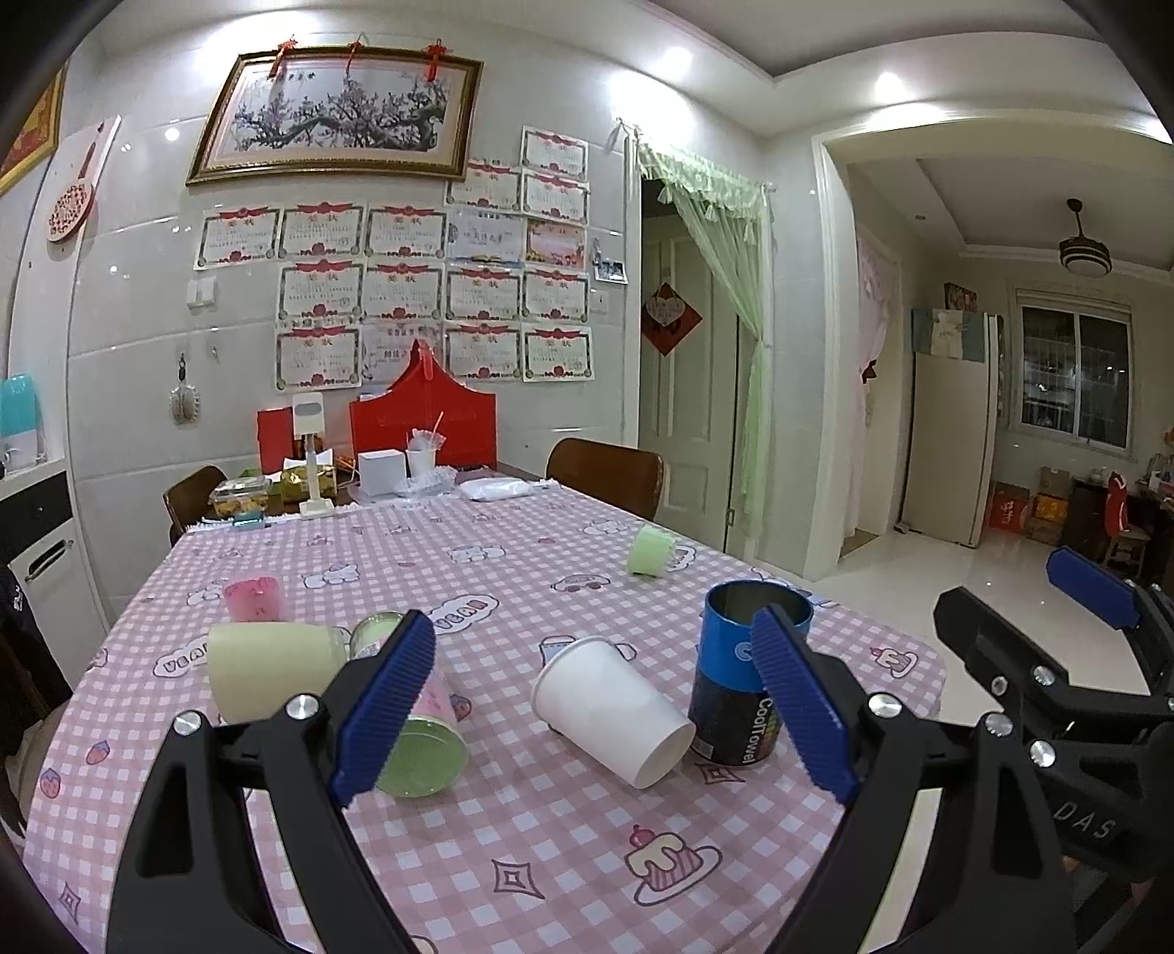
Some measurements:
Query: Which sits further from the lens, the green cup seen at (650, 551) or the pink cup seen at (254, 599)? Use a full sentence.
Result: Measured from the camera, the farther of the pink cup seen at (254, 599) and the green cup seen at (650, 551) is the green cup.
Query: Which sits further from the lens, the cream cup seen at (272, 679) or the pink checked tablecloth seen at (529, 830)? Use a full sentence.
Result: Measured from the camera, the farther of the pink checked tablecloth seen at (529, 830) and the cream cup seen at (272, 679) is the cream cup.
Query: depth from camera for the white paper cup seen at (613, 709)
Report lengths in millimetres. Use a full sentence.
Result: Looking through the camera, the white paper cup seen at (613, 709) is about 236 mm away.
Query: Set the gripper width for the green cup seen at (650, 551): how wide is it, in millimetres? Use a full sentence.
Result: The physical width of the green cup seen at (650, 551) comes out to 53 mm.
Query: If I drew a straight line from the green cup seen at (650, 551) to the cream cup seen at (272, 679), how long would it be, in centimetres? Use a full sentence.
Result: The actual distance between the green cup seen at (650, 551) and the cream cup seen at (272, 679) is close to 41.6 cm.
